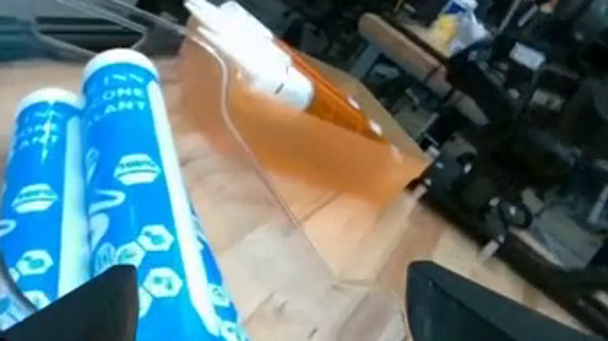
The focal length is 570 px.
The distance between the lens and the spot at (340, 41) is 146 inches.
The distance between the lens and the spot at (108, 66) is 13 inches.
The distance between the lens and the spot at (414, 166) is 25 inches.
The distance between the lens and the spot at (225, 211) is 18 inches.
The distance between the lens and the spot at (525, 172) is 28 inches.
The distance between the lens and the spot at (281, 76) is 21 inches.
